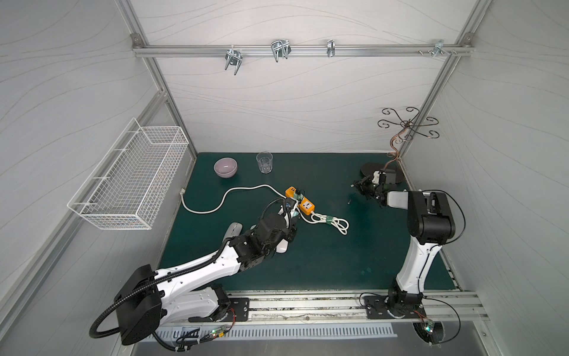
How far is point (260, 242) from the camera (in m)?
0.585
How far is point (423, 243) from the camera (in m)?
0.575
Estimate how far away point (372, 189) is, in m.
0.921
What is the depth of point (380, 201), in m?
0.822
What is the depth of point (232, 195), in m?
1.061
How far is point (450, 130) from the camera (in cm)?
90.0
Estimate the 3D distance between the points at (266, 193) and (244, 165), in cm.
19.6
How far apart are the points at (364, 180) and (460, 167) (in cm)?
36.2
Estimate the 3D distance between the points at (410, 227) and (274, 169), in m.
0.730
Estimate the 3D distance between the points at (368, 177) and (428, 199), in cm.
34.5
